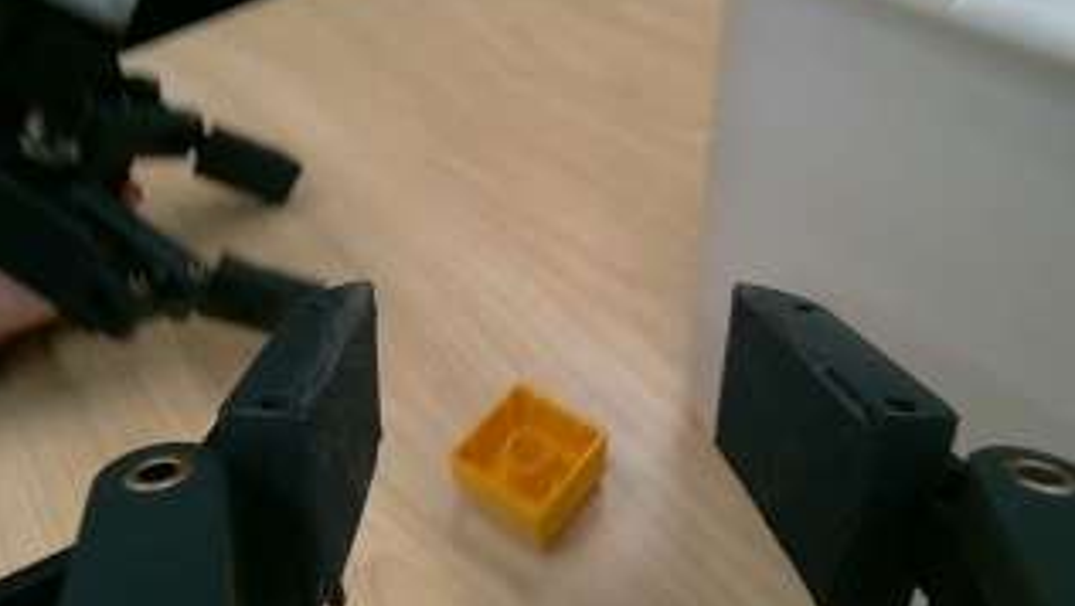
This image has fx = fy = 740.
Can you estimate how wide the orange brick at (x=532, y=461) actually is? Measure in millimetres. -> 35 millimetres
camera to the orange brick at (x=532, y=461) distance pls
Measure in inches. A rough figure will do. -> 8 inches
